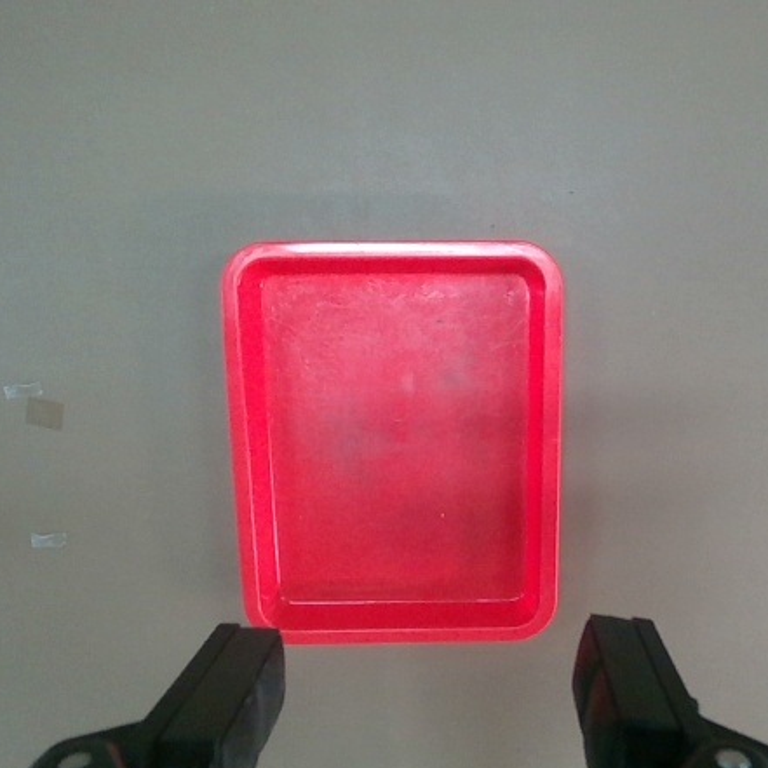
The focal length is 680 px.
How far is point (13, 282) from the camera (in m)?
0.538
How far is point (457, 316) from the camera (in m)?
0.552
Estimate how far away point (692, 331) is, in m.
0.559
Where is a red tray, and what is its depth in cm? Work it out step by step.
Position in the image: (394, 370)
Endpoints: (392, 244), (392, 640)
Span in the image = 640 - 244 = 396 px
Physical span ~ 33.0 cm
Depth = focal length * physical span / span in the image = 680 * 33.0 / 396 = 56.7 cm
